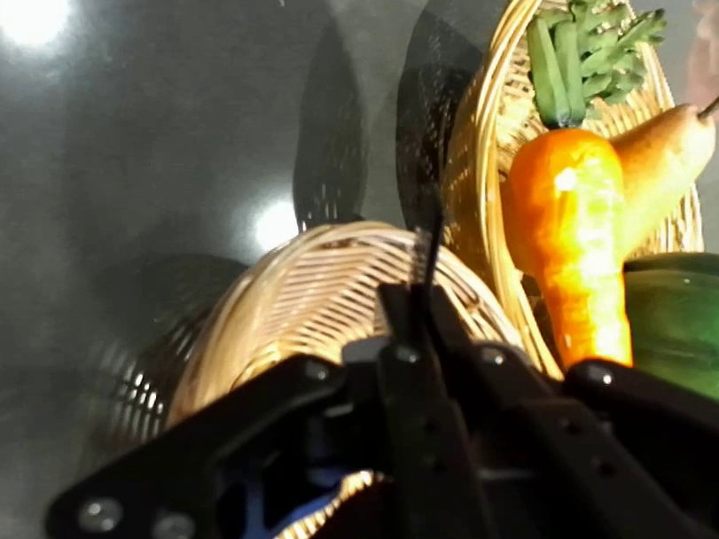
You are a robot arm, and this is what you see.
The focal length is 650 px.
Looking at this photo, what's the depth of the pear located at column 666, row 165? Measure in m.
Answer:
approx. 0.257m
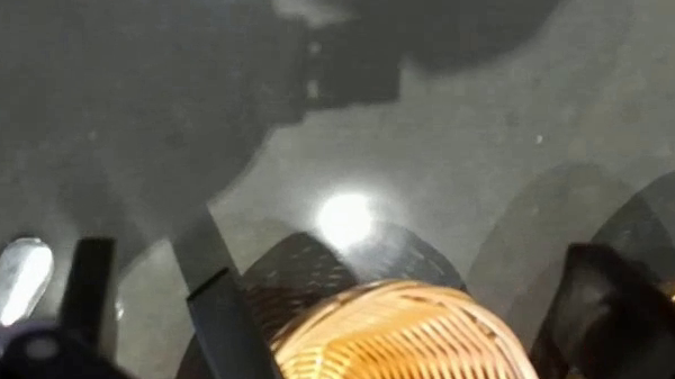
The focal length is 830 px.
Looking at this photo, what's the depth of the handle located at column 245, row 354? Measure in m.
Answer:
approx. 0.252m
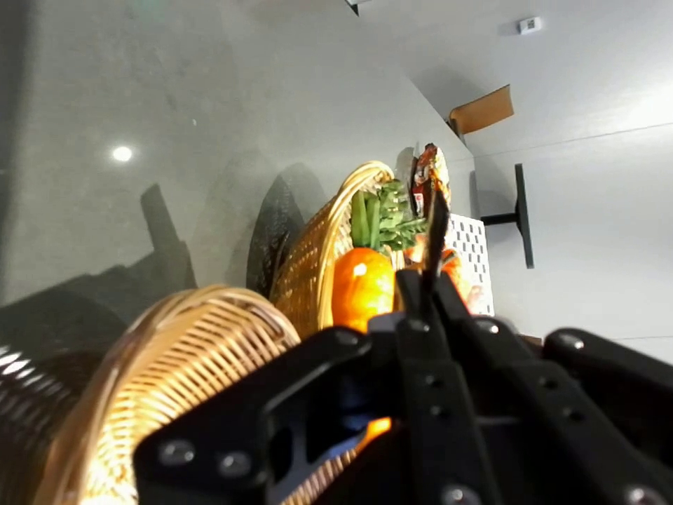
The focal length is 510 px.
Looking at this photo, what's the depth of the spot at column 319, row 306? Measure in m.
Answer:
approx. 0.263m
